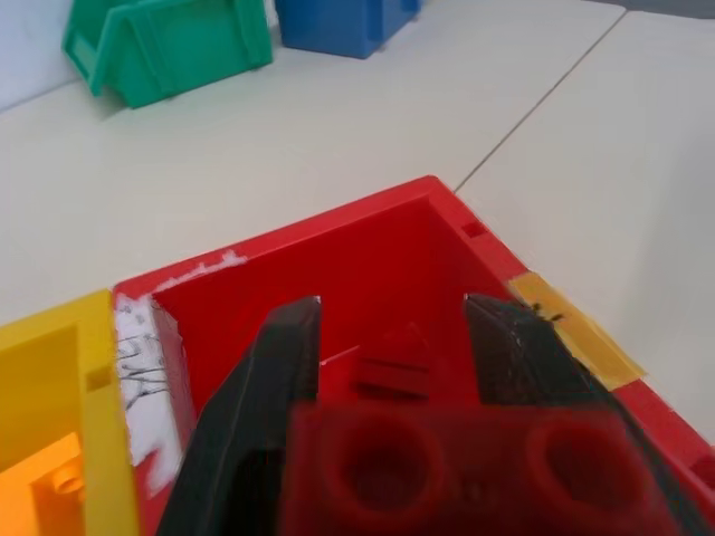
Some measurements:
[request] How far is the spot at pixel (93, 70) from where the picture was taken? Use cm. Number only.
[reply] 37.2
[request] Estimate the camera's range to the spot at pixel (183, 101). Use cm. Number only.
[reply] 41.4
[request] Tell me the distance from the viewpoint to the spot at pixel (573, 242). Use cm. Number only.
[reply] 25.2
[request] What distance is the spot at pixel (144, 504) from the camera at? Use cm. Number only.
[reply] 9.4
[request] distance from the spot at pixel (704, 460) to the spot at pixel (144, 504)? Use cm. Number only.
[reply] 11.7
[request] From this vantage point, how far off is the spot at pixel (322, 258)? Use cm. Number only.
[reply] 15.7
